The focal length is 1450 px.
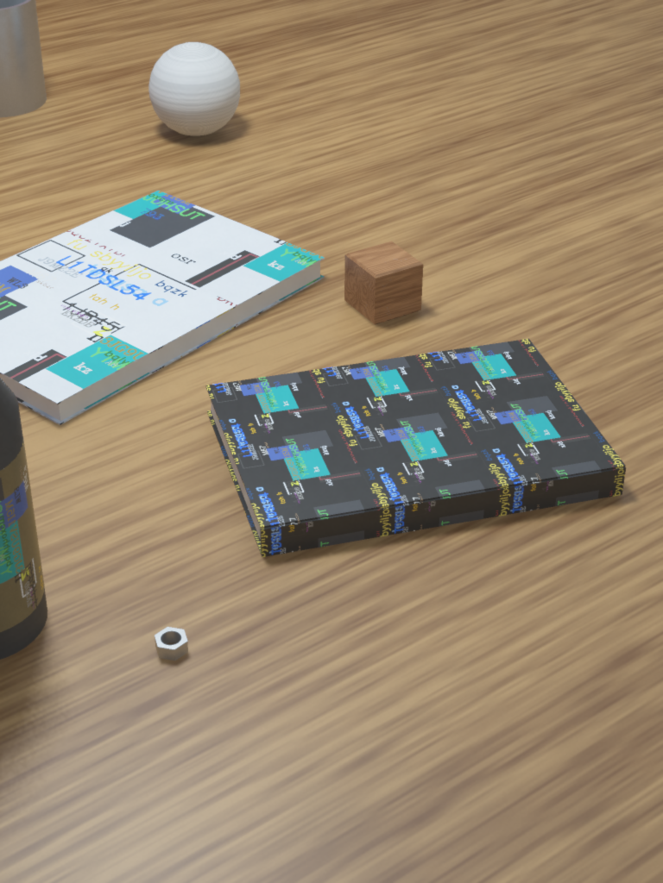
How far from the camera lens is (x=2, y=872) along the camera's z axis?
52.7 centimetres

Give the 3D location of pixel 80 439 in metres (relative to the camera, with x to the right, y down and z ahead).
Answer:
(-0.130, -0.001, 0.752)

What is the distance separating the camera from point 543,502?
704 mm

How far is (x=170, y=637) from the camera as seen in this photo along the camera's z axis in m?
0.62

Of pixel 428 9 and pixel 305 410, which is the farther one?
pixel 428 9

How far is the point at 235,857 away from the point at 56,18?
943 millimetres

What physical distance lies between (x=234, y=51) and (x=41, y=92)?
0.19m

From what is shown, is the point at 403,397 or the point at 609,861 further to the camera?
the point at 403,397

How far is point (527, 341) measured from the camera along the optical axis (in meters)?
0.80

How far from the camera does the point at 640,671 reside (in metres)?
0.61

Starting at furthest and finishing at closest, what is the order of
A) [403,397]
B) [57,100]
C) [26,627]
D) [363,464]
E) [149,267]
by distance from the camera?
[57,100]
[149,267]
[403,397]
[363,464]
[26,627]

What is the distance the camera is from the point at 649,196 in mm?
994

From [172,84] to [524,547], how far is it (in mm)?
506

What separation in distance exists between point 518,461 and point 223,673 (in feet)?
0.62

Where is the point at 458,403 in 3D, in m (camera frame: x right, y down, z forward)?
(0.066, -0.019, 0.750)

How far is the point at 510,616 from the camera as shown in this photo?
64.2 cm

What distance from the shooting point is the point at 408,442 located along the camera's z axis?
0.72m
